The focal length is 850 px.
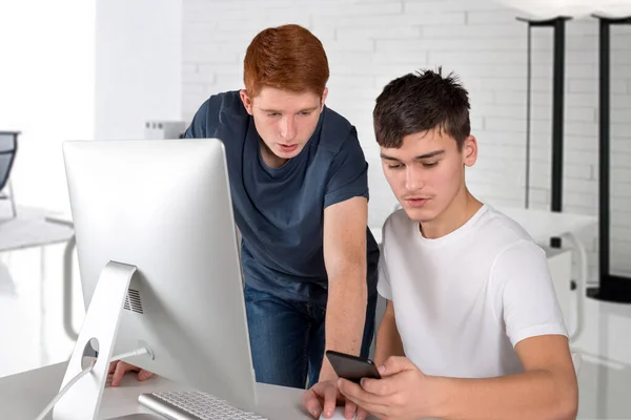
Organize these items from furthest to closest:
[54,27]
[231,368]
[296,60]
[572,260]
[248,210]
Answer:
[54,27] → [572,260] → [248,210] → [296,60] → [231,368]

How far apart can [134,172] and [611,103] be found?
8.92 feet

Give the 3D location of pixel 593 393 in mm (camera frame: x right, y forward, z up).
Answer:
(1072, 3260, -707)

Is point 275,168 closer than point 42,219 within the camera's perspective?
Yes

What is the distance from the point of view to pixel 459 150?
137 centimetres

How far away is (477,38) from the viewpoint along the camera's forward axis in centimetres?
378

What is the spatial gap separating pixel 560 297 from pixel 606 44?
1.15 meters

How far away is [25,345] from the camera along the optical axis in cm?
357

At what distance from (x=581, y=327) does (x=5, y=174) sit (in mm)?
3294

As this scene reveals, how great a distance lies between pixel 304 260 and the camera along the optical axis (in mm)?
1721

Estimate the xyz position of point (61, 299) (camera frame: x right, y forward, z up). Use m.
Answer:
(-1.26, 4.21, -0.45)

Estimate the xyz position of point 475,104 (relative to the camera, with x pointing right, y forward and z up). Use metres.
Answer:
(0.71, 3.76, 0.47)

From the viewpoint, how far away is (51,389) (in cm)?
135

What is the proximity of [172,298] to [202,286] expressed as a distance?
0.06 meters

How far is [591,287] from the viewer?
11.4ft

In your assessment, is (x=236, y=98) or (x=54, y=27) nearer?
(x=236, y=98)

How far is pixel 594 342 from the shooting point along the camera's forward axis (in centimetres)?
347

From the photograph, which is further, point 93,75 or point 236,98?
point 93,75

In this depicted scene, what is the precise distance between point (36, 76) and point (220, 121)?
361cm

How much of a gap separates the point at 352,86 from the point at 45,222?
211cm

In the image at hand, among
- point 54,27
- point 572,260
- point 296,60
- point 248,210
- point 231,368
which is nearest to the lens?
point 231,368

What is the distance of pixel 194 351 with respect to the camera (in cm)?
112

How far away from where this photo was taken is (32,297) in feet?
14.0
